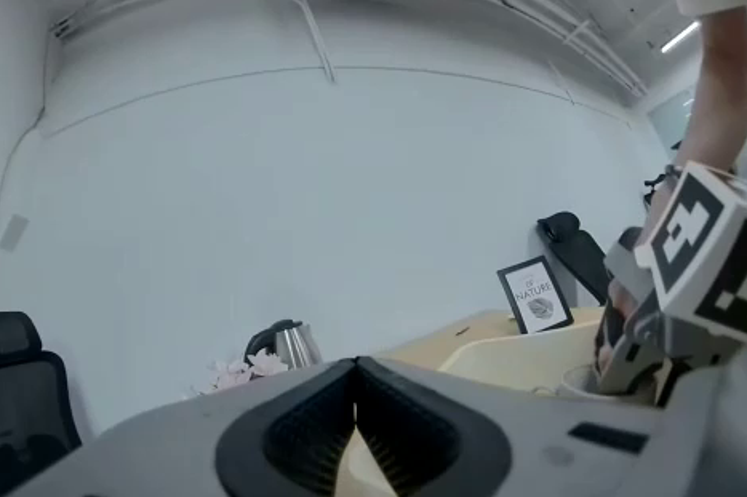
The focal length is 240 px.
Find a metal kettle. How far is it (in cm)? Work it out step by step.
Location: (288, 337)
Opposite edges: (256, 334), (318, 351)
Span in the image = sqrt((318 - 256)^2 + (351 - 334)^2) = 64 px
Physical span: about 15.6 cm
Distance = focal length * physical span / span in the image = 240 * 15.6 / 64 = 58.5 cm
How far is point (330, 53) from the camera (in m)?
1.091
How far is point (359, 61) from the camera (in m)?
1.112
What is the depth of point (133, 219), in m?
0.736
